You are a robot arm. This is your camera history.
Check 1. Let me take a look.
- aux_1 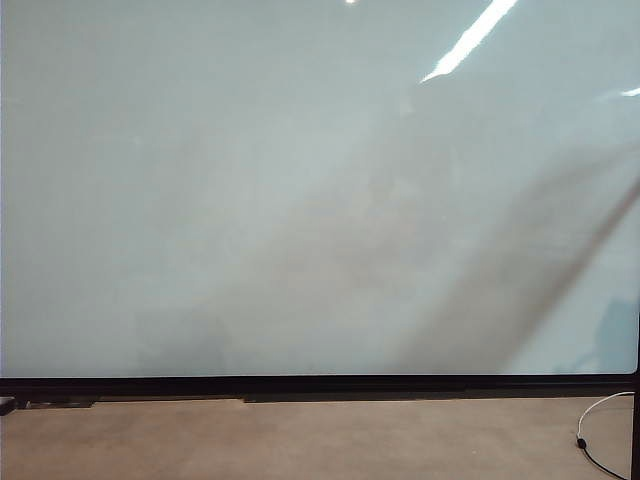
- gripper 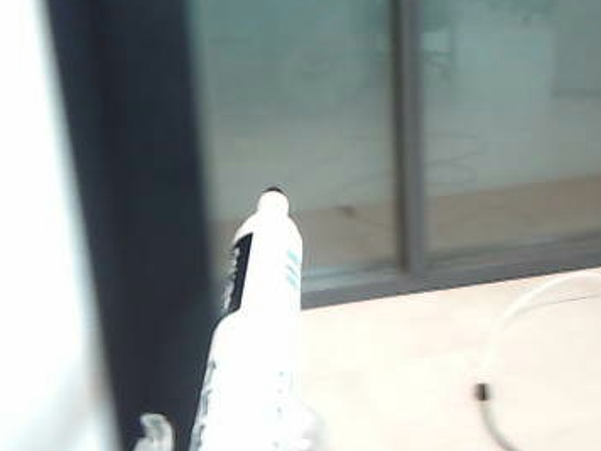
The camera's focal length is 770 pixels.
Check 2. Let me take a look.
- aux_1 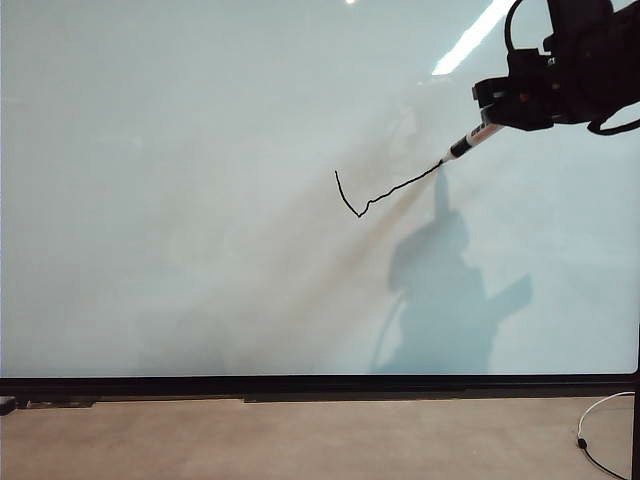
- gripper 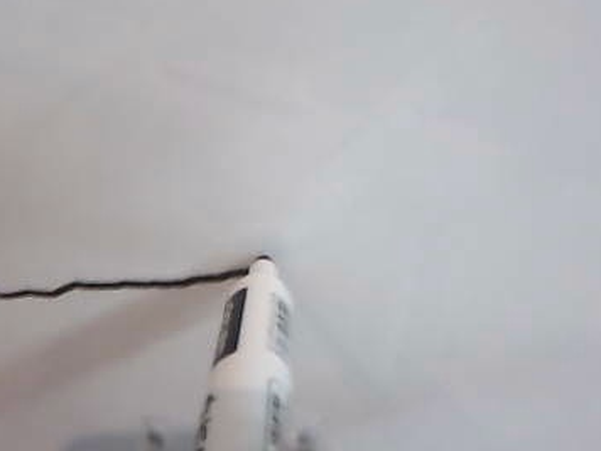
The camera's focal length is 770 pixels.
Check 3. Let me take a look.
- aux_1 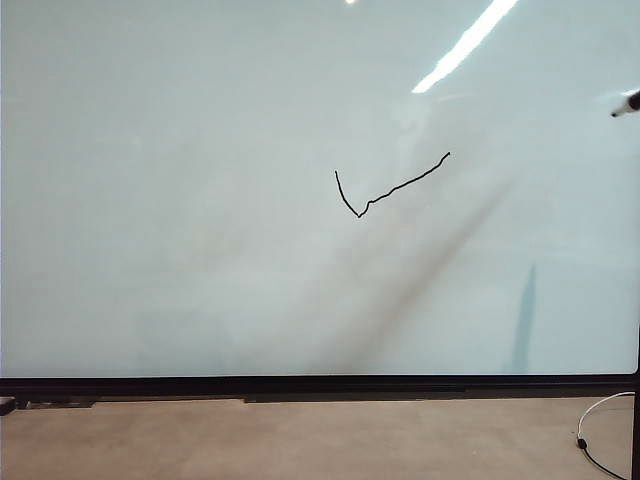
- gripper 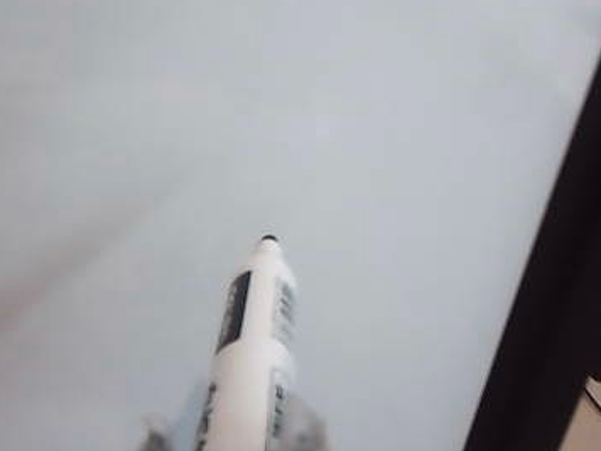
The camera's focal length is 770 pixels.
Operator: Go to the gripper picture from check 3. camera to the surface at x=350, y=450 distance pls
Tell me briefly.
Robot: Depth: 0.4m.
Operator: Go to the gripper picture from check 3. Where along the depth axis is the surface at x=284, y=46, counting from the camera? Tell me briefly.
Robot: I'd say 0.3m.
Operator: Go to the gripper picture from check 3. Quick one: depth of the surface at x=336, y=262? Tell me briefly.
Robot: Somewhere near 0.3m.
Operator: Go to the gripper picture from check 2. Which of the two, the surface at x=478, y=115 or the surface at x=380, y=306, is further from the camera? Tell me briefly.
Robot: I'd go with the surface at x=380, y=306.
